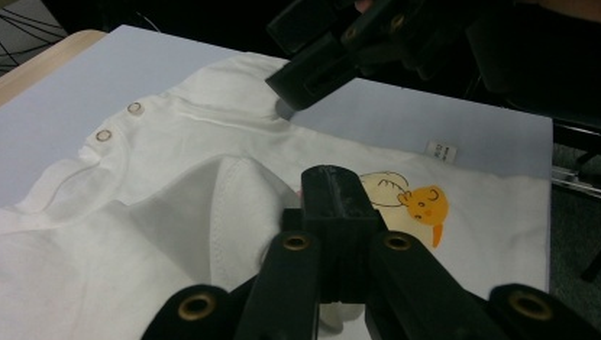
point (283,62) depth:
34.0 centimeters
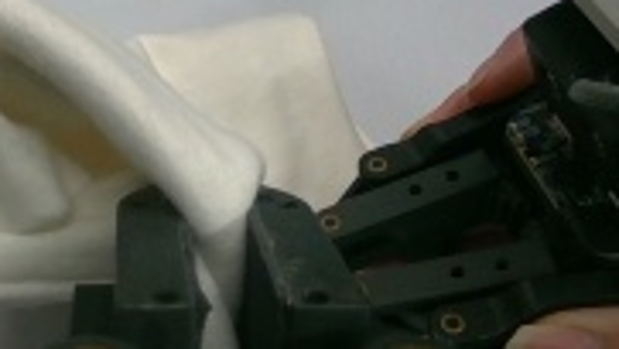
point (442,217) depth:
20.7 centimeters
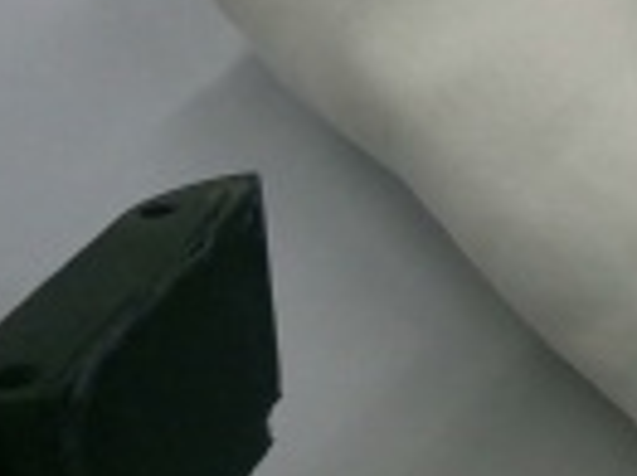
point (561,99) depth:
13.0 centimeters
